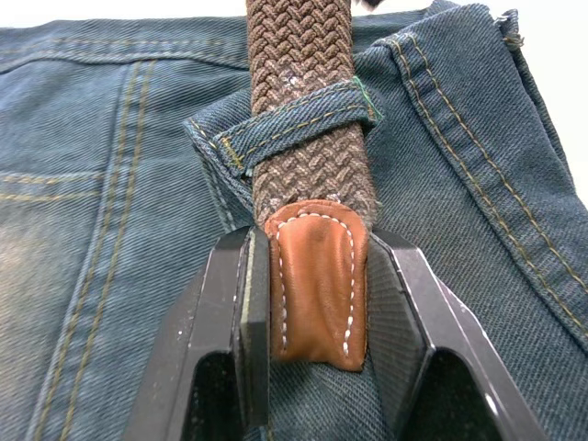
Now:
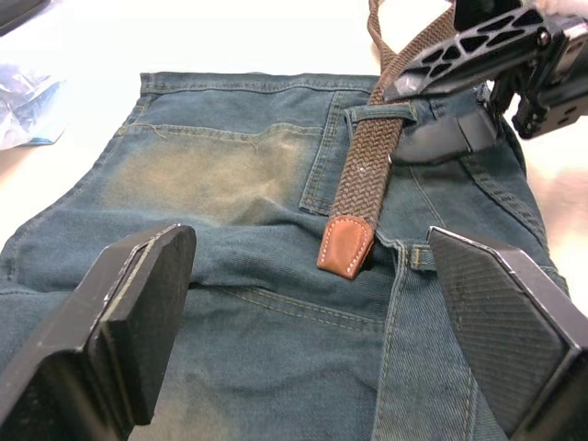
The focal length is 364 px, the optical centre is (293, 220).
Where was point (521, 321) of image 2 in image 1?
on the gripper
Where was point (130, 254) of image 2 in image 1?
on the gripper
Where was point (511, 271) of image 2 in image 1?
on the gripper
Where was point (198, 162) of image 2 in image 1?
out of view
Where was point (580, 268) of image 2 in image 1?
out of view
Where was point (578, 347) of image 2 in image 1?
on the gripper
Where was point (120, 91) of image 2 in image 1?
out of view
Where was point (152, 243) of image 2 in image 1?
on the gripper
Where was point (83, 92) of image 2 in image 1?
out of view
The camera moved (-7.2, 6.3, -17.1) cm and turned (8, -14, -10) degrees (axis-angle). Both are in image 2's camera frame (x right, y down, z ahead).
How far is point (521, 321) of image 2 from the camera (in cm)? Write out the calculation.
Same point in image 1: it moves with the camera, so can't triangulate
Depth ≈ 6.9 cm
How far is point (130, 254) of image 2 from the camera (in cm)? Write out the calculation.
Same point in image 1: it moves with the camera, so can't triangulate
Depth ≈ 7.7 cm
